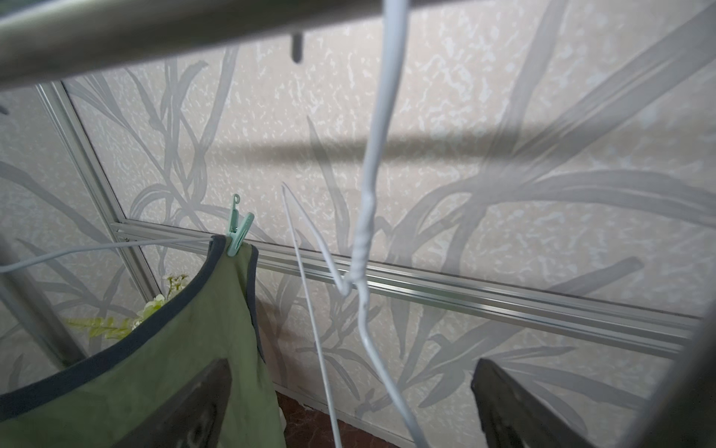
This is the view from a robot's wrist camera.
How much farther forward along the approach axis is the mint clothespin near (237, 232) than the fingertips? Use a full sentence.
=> The forward offset of the mint clothespin near (237, 232) from the gripper's fingertips along the approach axis is 22.6 centimetres.
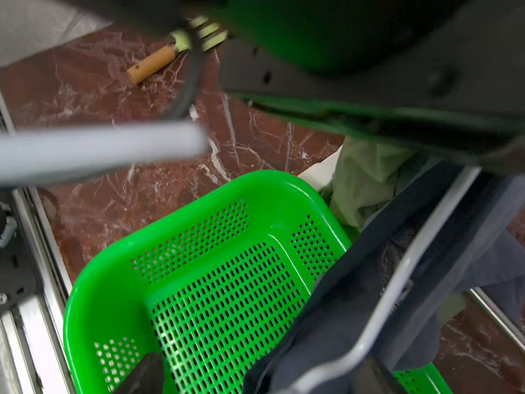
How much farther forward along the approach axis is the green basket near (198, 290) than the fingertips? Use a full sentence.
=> The forward offset of the green basket near (198, 290) from the gripper's fingertips along the approach axis is 21.4 centimetres.
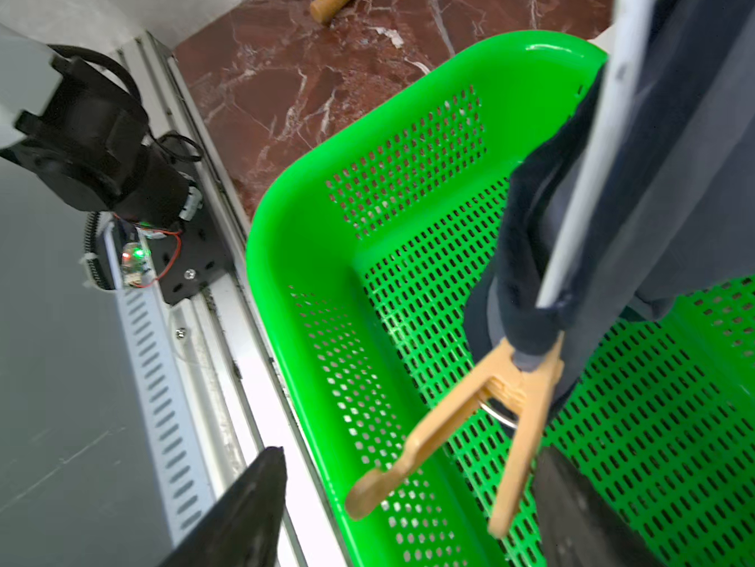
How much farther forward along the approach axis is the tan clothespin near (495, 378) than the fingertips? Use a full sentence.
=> The forward offset of the tan clothespin near (495, 378) from the gripper's fingertips along the approach axis is 1.7 centimetres.
